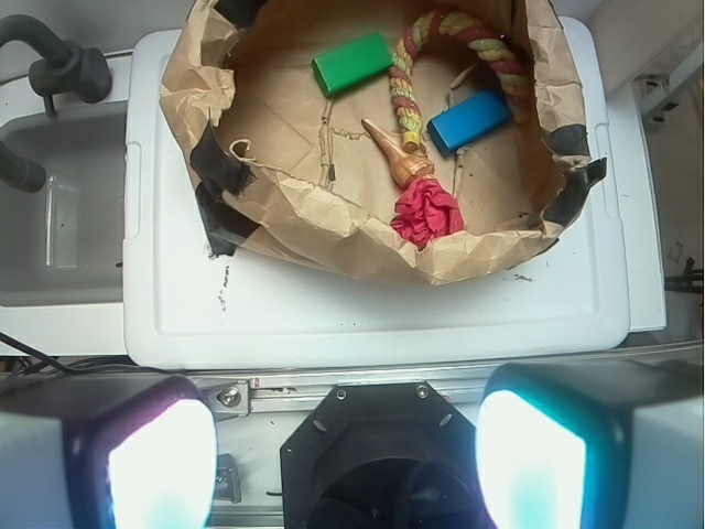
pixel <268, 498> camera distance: 0.279 meters
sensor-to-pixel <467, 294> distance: 0.290 meters
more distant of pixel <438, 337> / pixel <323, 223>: Pixel <438, 337>
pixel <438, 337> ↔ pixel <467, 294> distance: 0.041 meters
